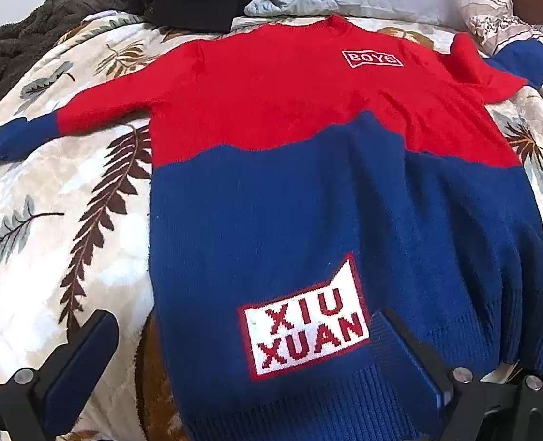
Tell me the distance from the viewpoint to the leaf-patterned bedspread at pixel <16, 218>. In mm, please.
The leaf-patterned bedspread at pixel <16, 218> sits about 208 mm away.

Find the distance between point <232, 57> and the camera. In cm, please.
Roughly 34.7 cm.

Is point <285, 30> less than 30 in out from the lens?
Yes.

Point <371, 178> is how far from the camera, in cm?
About 18.9 cm.

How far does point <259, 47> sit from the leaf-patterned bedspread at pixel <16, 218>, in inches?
Straight line: 14.3 in.

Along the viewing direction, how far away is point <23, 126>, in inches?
I'd estimate 10.4 in.

